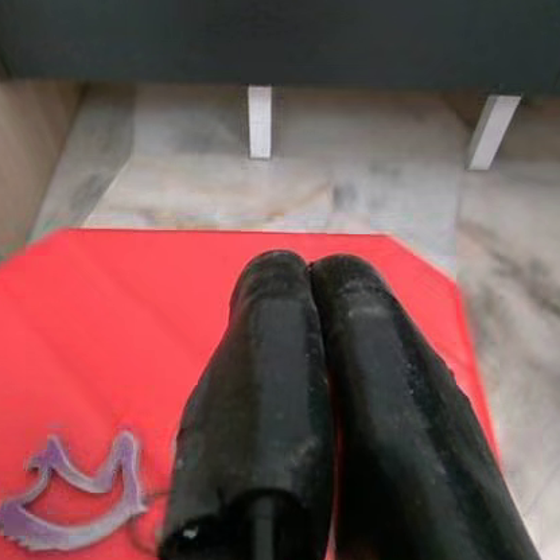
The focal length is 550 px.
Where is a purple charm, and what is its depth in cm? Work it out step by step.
Location: (37, 533)
Edges: (12, 496), (140, 487)
Apparent size = sqrt((140 - 12)^2 + (496 - 487)^2) = 128 px
True size ≈ 5.0 cm
Depth = focal length * true size / apparent size = 550 * 5.0 / 128 = 21.5 cm
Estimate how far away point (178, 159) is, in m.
0.962
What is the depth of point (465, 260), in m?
0.848
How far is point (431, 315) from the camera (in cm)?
27.9
